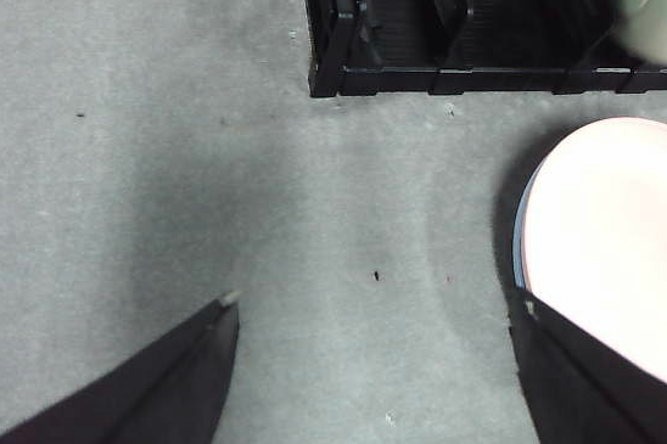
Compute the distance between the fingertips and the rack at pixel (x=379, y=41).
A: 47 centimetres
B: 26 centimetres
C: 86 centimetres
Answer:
B
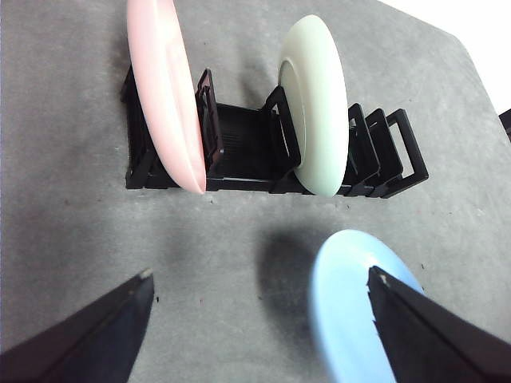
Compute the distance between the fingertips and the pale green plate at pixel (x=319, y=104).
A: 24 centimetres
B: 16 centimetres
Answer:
A
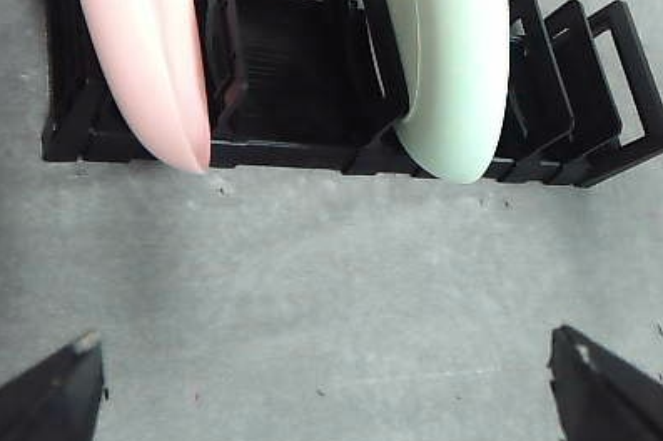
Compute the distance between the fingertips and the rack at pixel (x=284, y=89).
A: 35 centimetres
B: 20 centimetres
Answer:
A
